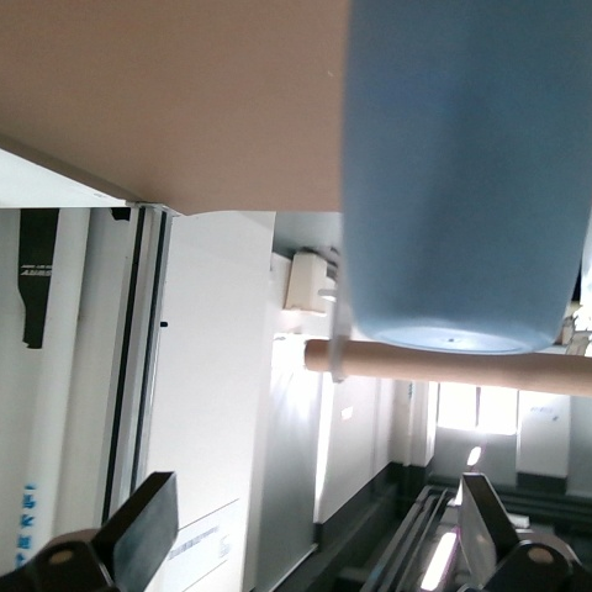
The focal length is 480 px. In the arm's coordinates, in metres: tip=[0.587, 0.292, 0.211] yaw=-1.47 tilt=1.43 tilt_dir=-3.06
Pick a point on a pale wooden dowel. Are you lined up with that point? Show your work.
Pale wooden dowel: pixel (569, 374)
Going straight down, the gripper lands at: (333, 298)
Gap right in the picture ≈ 0.079 m
Gap up in the picture ≈ 0.008 m (measured in the arm's xy plane; from this camera angle, the point appears below the landing spot)
Picture right, in the arm's axes = (cos(yaw), sin(yaw)) = (cos(-1.47), sin(-1.47)) = (0.101, -0.995)
Picture up, in the arm's axes = (-sin(yaw), cos(yaw)) = (0.995, 0.101)
Move = gap right × picture right + gap up × picture up = 0.079 × (0.101, -0.995) + 0.008 × (0.995, 0.101) = (0.016, -0.078) m
Goal = tip + move = (0.587, 0.292) + (0.016, -0.078) = (0.603, 0.214) m
Distance to move = √(0.016² + (-0.078)²) = 0.080 m
Lined up (within 0.02 m)? 0.080 ≥ 0.02, so no
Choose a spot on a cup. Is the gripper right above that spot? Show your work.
Cup: pixel (471, 173)
Going straight down, the gripper lands at: (333, 298)
Gap right in the picture ≈ 0.033 m
Gap up in the picture ≈ 0.053 m
Picture right, in the arm's axes = (cos(yaw), sin(yaw)) = (cos(-1.47), sin(-1.47)) = (0.101, -0.995)
Picture up, in the arm's axes = (-sin(yaw), cos(yaw)) = (0.995, 0.101)
Move = gap right × picture right + gap up × picture up = 0.033 × (0.101, -0.995) + 0.053 × (0.995, 0.101) = (0.056, -0.027) m
Goal = tip + move = (0.587, 0.292) + (0.056, -0.027) = (0.643, 0.265) m
Distance to move = √(0.056² + (-0.027)²) = 0.062 m
Lined up (within 0.02 m)? 0.062 ≥ 0.02, so no
